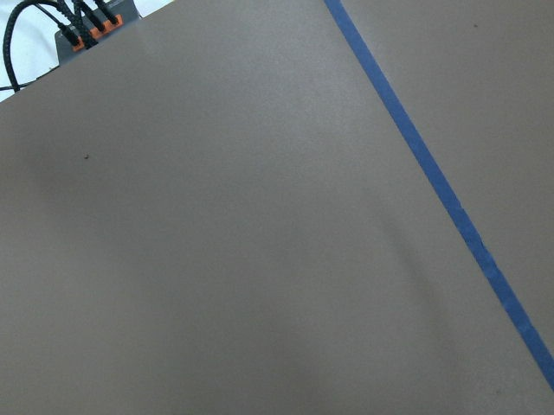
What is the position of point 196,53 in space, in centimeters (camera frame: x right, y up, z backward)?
(-6.2, 11.7, -30.4)

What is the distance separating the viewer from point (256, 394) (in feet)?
0.862

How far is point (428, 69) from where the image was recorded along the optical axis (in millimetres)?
279

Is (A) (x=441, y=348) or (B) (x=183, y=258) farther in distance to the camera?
(B) (x=183, y=258)

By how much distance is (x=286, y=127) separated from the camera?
0.287 meters

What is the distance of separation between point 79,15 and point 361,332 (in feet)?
1.199

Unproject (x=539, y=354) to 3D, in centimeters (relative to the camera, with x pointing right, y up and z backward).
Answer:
(16.1, -9.1, -24.5)

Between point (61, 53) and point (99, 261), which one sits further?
point (61, 53)

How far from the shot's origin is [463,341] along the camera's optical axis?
0.252 metres

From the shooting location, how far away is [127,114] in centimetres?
30.5

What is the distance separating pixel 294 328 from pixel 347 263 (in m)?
0.056

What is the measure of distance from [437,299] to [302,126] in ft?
0.483

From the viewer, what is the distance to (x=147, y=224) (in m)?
0.290

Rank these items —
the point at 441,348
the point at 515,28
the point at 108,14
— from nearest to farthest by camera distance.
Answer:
the point at 441,348
the point at 515,28
the point at 108,14

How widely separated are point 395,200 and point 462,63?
0.350ft

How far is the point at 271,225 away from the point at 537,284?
0.174 metres

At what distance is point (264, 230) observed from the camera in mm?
278

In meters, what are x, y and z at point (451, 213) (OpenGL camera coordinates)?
(0.114, -0.005, -0.263)

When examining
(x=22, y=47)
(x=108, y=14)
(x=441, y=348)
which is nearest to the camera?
(x=441, y=348)

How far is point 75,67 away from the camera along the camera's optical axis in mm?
316

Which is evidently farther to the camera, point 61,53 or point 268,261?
point 61,53

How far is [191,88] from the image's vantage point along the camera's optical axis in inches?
11.84

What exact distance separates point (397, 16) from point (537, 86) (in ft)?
0.347
